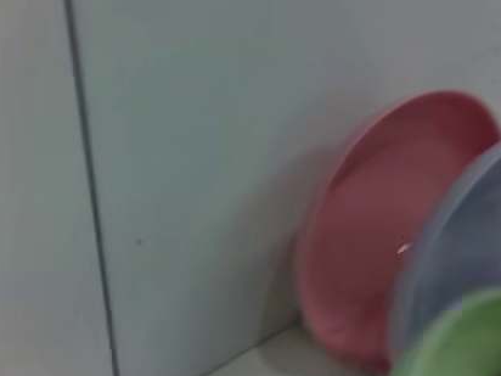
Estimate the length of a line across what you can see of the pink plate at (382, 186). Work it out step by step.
Real size ≈ 18.6 cm
Opposite edges: (322, 343), (444, 92)
Size in the image = √((444 - 322)² + (343 - 92)²) = 279 px
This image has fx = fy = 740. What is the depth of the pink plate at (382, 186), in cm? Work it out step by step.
Depth = focal length × real size / size in the image = 740 × 18.6 / 279 = 49.3 cm
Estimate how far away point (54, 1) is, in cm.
35.1
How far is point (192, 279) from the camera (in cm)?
49.2
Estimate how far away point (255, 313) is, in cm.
55.1
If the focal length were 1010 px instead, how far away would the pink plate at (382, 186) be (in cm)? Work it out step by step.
Depth = focal length × real size / size in the image = 1010 × 18.6 / 279 = 67.3 cm
